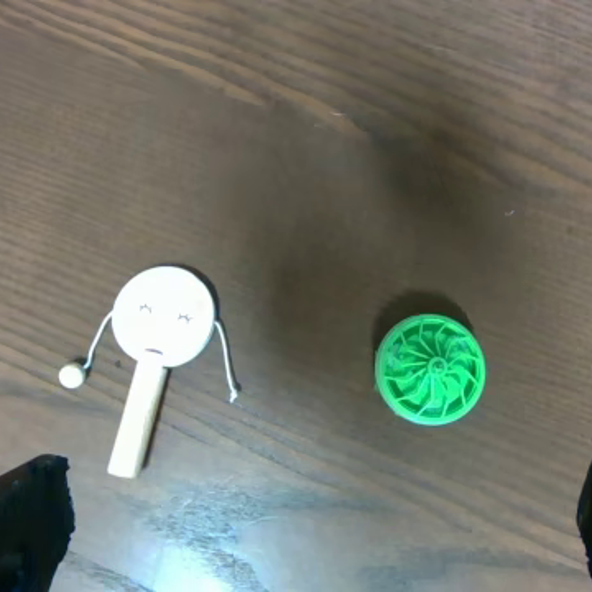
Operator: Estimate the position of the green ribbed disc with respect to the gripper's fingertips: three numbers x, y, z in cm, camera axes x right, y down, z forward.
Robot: 5.3, -0.7, 15.3
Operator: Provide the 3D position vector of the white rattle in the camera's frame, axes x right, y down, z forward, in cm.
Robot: -7.5, 1.2, 26.4
